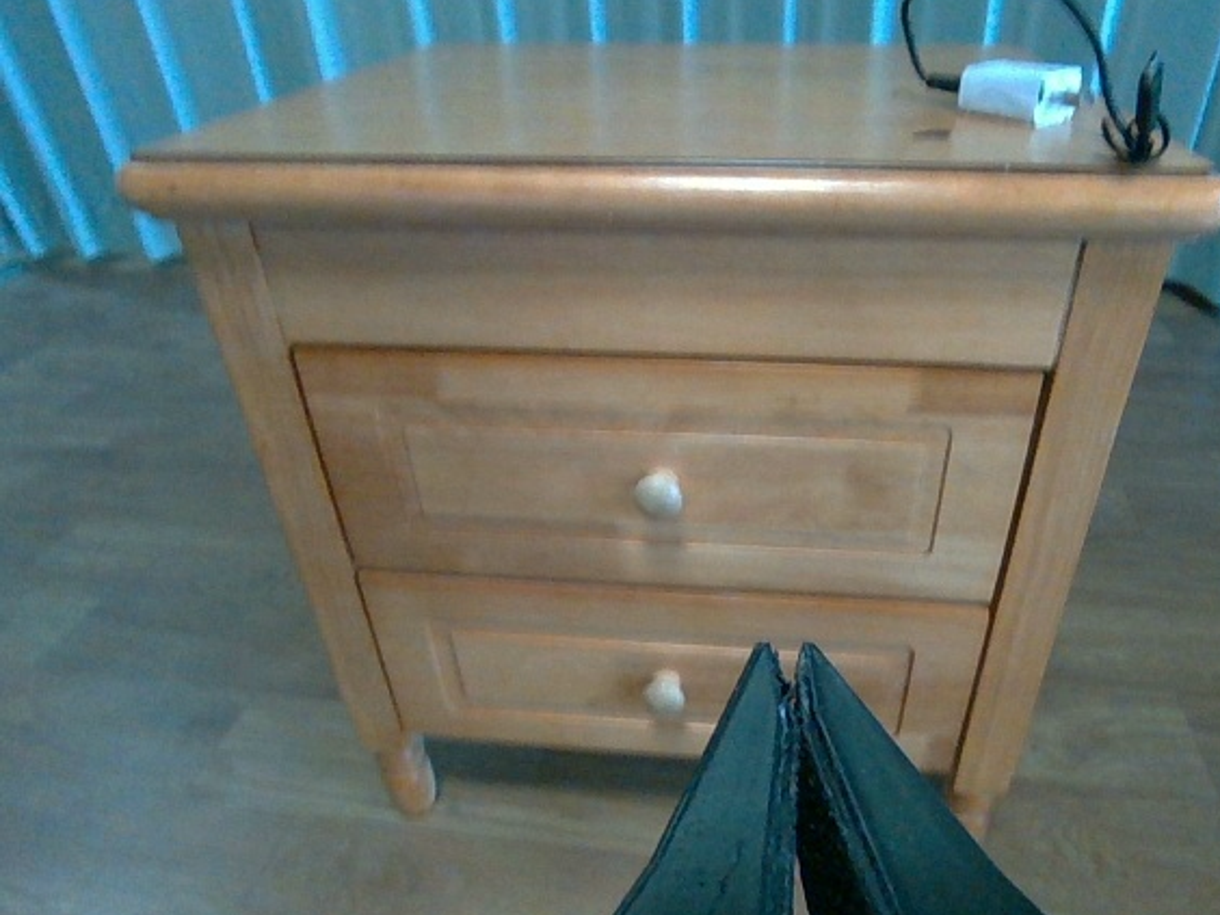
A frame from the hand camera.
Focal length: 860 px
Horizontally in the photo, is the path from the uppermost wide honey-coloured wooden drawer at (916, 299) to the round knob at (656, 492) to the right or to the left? left
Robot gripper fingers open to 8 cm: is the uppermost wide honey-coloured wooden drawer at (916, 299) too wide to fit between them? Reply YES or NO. NO
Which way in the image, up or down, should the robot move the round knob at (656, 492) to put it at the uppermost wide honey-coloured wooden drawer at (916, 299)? up
